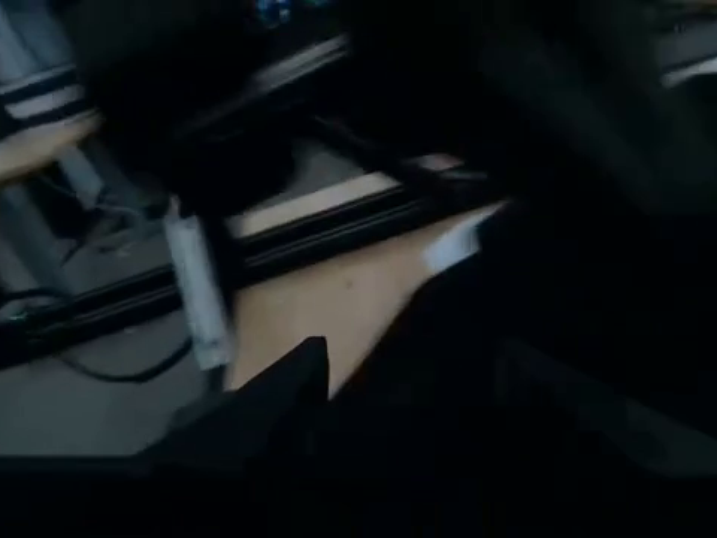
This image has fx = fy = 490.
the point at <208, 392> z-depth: 13.6 in.
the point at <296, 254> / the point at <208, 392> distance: 6.4 in.
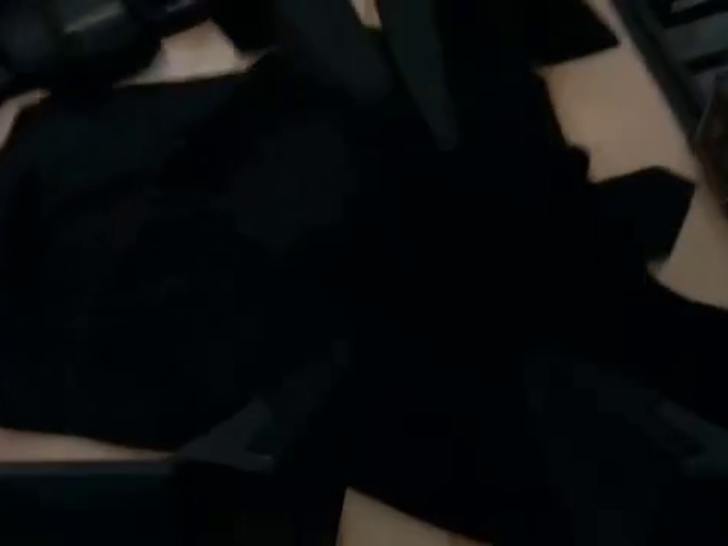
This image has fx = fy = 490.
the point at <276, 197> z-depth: 13.3 in.
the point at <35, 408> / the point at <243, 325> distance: 5.8 in.
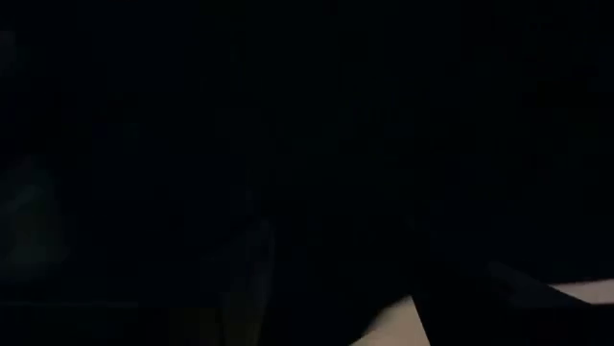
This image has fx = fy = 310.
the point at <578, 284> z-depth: 10.7 in.
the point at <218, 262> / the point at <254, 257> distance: 0.5 in.
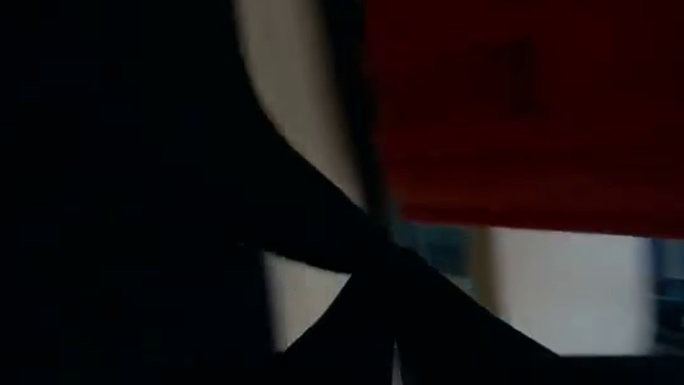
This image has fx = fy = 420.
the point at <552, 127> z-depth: 5.0 in.
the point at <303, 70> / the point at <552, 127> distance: 4.4 in.
